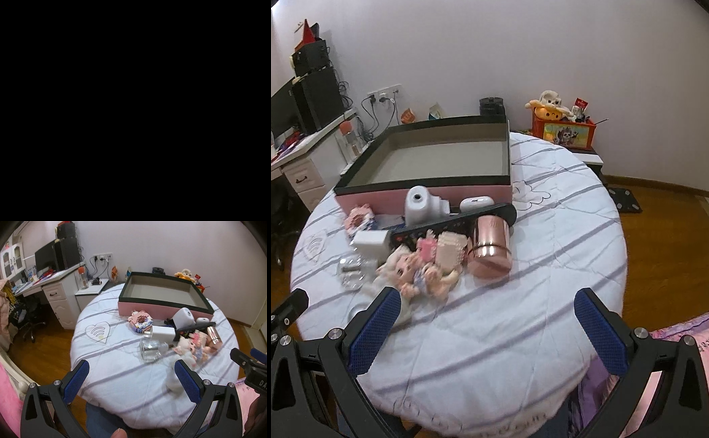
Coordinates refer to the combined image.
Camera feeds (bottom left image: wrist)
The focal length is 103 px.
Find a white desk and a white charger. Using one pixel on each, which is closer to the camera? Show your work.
White desk: at (55, 288), depth ≈ 73.5 cm
White charger: at (163, 332), depth ≈ 20.6 cm
Depths: 20.6 < 73.5
Closer to the camera: white charger
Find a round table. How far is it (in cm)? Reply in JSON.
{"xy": [126, 381], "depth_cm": 17.0}
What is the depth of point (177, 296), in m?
0.37
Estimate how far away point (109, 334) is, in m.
0.24
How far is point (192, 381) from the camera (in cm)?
6.7
